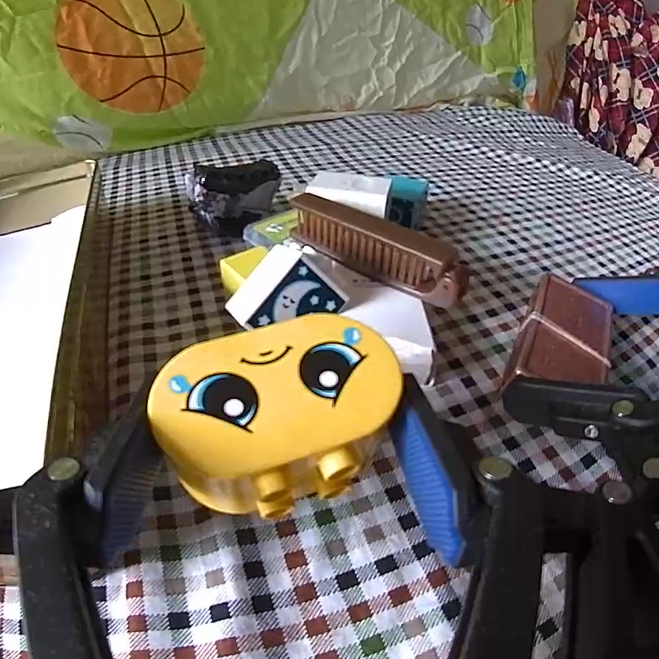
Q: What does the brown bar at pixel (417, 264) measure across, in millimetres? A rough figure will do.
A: 28 mm.
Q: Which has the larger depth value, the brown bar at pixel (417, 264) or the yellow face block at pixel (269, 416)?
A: The brown bar.
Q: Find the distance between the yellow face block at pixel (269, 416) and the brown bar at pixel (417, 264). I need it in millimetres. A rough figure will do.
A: 114 mm.
